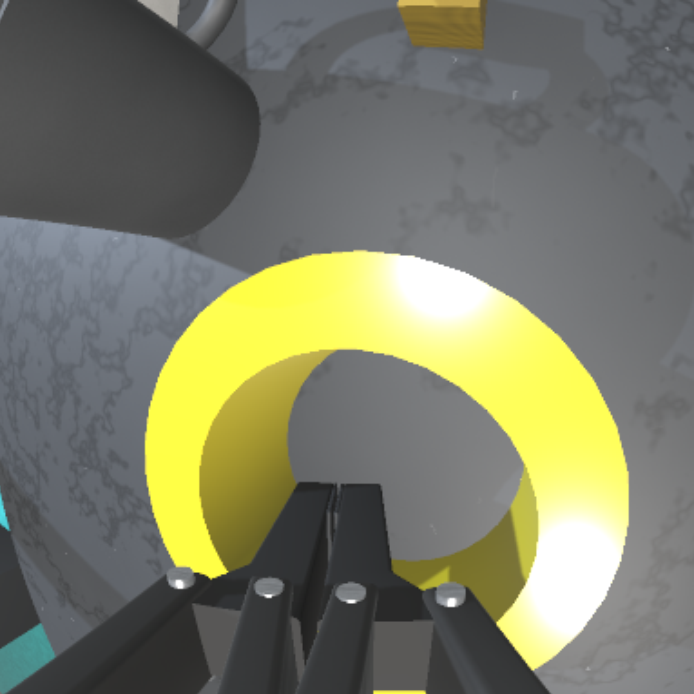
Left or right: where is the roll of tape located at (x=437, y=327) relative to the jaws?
Right.
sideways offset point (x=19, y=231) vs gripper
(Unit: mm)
Left: 188 mm.
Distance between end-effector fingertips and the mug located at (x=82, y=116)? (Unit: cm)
11.5 cm.
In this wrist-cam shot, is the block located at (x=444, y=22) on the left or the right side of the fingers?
Right.
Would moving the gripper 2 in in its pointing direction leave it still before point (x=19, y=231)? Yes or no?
Yes.
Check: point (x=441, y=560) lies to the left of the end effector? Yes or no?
No.
